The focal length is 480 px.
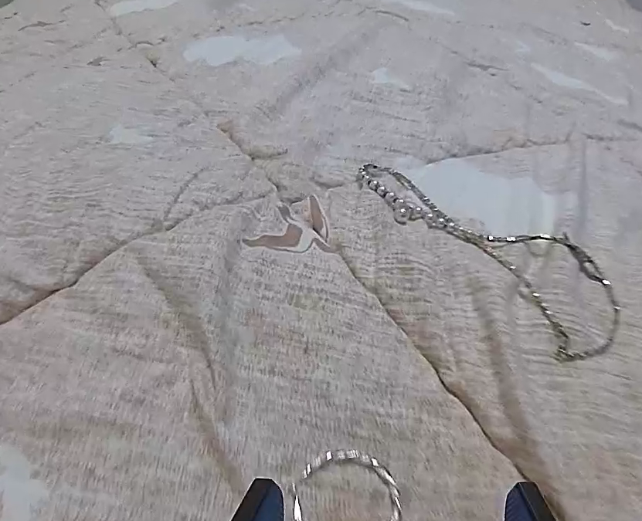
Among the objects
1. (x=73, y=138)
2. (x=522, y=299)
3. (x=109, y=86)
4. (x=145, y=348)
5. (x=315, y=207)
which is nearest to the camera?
(x=145, y=348)

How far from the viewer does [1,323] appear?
0.178 m

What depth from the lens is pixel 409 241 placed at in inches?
8.90

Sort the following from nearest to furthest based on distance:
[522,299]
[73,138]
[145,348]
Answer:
[145,348] < [522,299] < [73,138]

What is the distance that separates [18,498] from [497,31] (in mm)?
703

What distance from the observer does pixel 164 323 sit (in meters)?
0.183

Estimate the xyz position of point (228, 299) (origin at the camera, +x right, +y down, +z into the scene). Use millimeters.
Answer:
(-38, 15, 193)

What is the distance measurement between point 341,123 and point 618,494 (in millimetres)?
262

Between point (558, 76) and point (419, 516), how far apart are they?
51.8cm

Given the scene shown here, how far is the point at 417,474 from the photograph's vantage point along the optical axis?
6.07 inches

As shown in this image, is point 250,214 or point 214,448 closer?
point 214,448

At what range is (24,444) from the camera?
0.146m

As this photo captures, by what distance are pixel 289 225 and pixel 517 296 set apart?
4.38 inches

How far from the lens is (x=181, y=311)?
0.614 ft

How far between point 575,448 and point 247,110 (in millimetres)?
274

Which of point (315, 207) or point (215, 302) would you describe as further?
point (315, 207)

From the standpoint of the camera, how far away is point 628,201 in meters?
0.290

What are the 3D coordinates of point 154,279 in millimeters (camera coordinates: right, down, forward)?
(-71, 5, 196)

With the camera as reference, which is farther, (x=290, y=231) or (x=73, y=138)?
(x=73, y=138)

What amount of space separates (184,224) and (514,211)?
17.6 cm

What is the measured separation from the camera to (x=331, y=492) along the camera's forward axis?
15.0 centimetres

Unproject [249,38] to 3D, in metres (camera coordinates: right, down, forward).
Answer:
(-0.073, -0.212, 0.416)

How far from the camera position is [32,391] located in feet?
0.524
